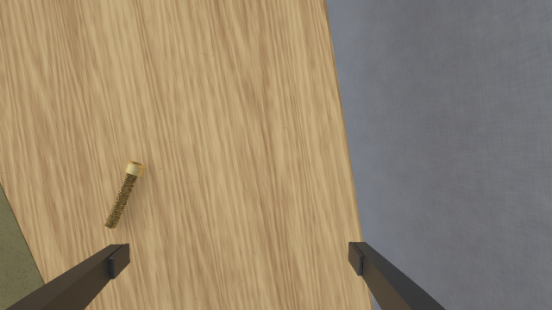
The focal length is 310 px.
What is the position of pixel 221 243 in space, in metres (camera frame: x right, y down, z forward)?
(-0.030, 0.048, 0.170)

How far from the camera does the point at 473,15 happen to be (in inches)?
12.05

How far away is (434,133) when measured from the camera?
41.4 centimetres

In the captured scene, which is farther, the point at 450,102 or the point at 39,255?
the point at 450,102

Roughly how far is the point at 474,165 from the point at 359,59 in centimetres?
39.1

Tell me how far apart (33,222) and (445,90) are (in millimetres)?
409

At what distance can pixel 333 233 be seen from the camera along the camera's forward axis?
171 mm

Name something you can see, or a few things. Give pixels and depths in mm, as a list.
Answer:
- bolt (124, 192): 161 mm

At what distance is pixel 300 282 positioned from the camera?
171 millimetres

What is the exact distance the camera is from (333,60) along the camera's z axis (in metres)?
0.169

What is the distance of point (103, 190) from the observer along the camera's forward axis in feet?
0.550

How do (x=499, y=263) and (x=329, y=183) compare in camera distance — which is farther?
(x=499, y=263)

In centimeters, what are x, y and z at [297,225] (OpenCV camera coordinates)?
(1.2, 3.9, 17.0)

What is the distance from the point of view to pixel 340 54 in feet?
2.640

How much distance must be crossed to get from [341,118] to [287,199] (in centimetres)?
5.3

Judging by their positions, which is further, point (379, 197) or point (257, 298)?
point (379, 197)

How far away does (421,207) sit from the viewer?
486mm

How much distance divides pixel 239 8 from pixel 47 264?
17.3 centimetres
